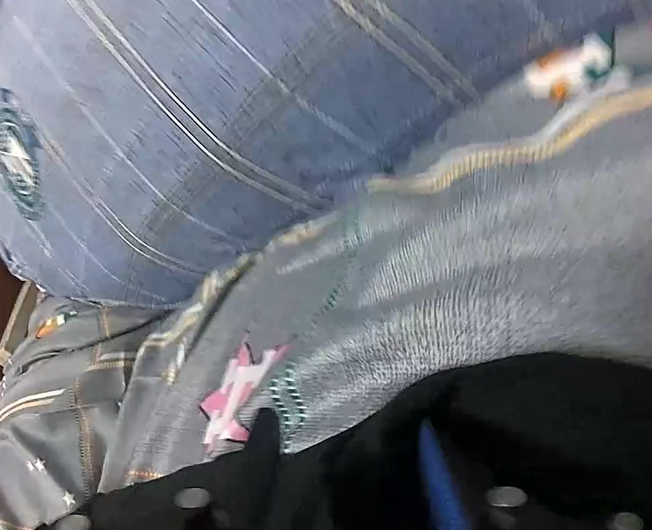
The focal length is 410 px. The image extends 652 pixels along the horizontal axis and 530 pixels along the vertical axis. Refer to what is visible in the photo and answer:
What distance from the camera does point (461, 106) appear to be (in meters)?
0.251

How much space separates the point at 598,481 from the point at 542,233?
0.089 metres

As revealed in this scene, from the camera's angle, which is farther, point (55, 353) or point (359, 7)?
point (55, 353)

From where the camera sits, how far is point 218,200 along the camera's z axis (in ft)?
1.120

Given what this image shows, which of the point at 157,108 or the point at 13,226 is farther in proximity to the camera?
the point at 13,226

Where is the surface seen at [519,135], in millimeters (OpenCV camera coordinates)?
(98, -69, 187)

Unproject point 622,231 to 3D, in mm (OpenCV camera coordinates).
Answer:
(96, -14, 109)

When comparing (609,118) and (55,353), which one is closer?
(609,118)

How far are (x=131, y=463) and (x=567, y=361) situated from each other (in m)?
0.341

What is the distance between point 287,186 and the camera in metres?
0.322

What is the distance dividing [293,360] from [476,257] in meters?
0.108

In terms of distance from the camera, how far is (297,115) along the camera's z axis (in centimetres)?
27.8

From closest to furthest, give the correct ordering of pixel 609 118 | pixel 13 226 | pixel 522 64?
pixel 609 118 < pixel 522 64 < pixel 13 226

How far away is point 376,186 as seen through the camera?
0.262m

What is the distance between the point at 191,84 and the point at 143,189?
0.117 metres

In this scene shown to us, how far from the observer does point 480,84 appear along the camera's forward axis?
9.37 inches

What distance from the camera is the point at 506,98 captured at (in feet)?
0.712

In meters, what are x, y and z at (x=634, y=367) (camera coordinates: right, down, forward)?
(0.084, 0.025, 0.086)

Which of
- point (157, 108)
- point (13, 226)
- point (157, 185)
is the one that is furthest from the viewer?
point (13, 226)

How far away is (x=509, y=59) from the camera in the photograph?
22.0cm

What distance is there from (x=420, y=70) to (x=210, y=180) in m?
0.187

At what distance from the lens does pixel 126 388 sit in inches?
16.45

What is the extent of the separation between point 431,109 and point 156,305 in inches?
14.81
